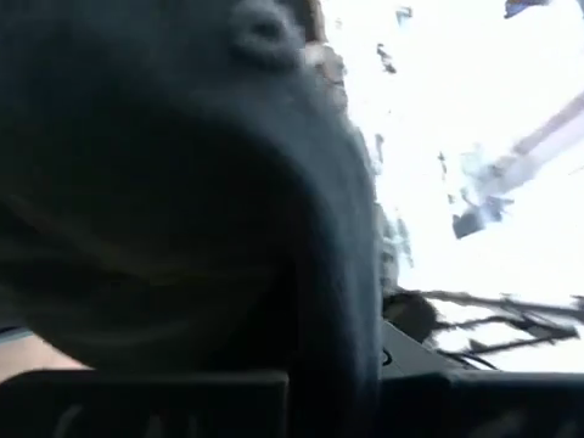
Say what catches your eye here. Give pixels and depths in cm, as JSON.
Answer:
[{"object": "hat", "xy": [333, 329], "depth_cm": 6.7}]

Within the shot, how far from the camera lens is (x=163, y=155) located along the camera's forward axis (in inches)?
2.72

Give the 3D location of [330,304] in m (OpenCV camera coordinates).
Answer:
(0.006, 0.015, 0.067)

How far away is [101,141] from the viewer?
0.226 feet

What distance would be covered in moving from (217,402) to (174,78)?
53 mm

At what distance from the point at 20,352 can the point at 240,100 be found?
375 mm

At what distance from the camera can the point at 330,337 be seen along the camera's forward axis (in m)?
0.067

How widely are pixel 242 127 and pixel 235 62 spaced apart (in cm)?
1.3

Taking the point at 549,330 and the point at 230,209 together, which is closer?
the point at 230,209

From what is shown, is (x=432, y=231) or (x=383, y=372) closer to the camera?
(x=383, y=372)

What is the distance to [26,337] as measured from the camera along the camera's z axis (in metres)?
0.339

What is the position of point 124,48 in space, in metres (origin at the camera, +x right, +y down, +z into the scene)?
(-0.028, -0.029, 0.065)

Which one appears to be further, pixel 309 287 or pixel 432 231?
pixel 432 231

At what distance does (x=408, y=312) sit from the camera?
0.307 metres

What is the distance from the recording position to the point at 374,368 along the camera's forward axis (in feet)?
0.196

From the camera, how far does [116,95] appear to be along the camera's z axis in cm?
6.6

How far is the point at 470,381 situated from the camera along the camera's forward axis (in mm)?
36

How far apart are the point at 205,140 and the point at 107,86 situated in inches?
0.75
